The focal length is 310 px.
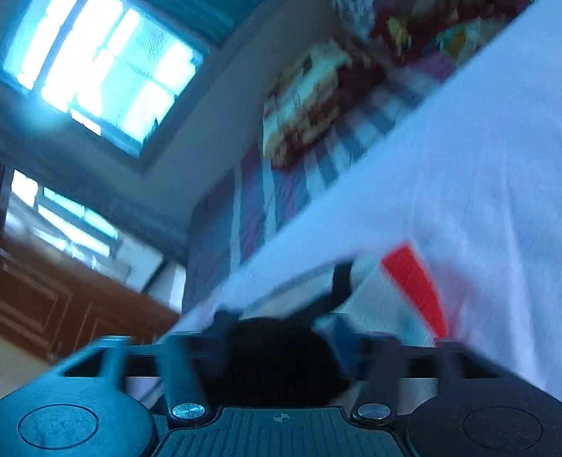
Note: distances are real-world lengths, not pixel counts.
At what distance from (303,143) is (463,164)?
895mm

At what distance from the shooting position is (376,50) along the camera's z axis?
3.120 feet

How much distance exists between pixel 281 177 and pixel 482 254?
1.007 metres

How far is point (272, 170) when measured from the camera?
121.3 cm

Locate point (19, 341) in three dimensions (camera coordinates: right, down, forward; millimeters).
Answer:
(-1799, 747, 1508)

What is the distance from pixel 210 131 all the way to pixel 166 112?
27.5 cm

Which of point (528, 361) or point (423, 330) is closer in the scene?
point (528, 361)

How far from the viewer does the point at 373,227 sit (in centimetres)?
22.9

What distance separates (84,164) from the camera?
1622 mm

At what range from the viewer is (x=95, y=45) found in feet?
4.437

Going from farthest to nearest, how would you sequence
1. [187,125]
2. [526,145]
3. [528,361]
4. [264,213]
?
[187,125] → [264,213] → [526,145] → [528,361]

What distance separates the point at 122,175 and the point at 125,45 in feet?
2.549

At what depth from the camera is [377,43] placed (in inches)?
36.29

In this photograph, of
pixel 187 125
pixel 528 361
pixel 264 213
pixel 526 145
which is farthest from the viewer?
pixel 187 125

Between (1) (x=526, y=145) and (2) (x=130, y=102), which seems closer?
(1) (x=526, y=145)

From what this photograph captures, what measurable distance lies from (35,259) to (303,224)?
2552mm

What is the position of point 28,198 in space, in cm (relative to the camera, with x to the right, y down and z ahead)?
(-301.3, -40.5, 289.2)

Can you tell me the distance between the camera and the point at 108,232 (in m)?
3.680

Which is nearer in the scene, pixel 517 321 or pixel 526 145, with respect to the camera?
pixel 517 321

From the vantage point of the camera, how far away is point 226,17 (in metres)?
1.380

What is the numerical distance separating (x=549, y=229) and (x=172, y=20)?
68.44 inches

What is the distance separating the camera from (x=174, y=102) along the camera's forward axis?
5.135 ft

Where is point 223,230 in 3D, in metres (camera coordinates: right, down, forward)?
(-0.236, 0.009, 1.298)
